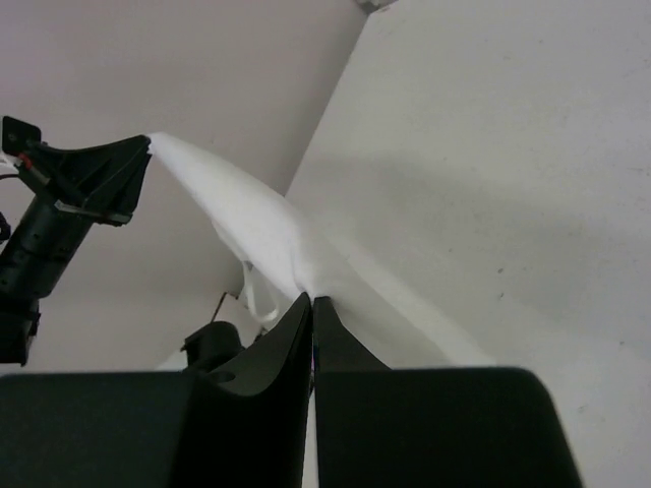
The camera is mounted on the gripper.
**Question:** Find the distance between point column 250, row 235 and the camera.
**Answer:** Estimated at 8.6 inches.

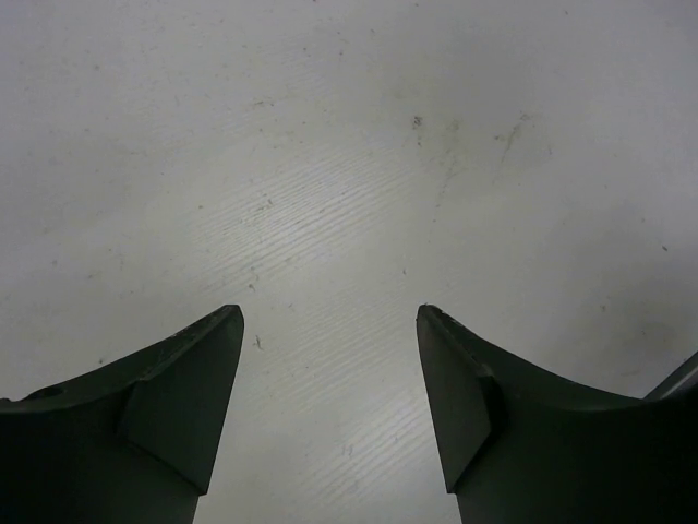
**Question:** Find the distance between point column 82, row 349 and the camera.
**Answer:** Estimated at 9.3 inches.

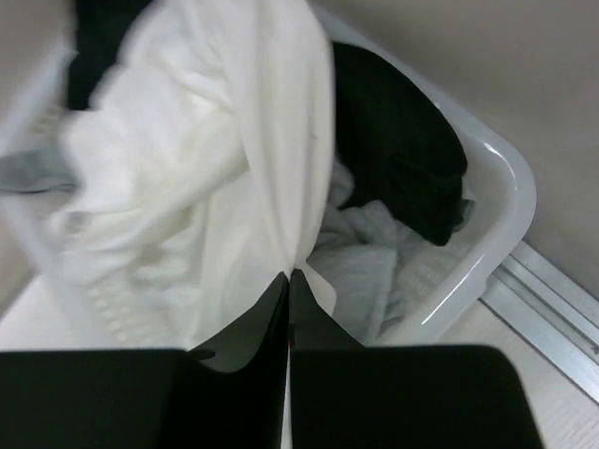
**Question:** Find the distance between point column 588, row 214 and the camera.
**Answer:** Estimated at 7.6 inches.

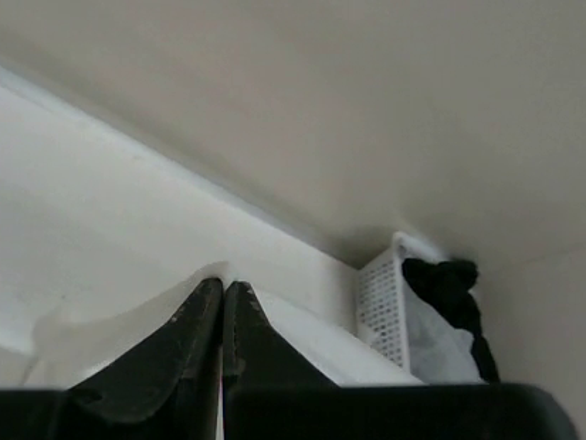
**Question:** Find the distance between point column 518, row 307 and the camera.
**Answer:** Estimated at 37.2 inches.

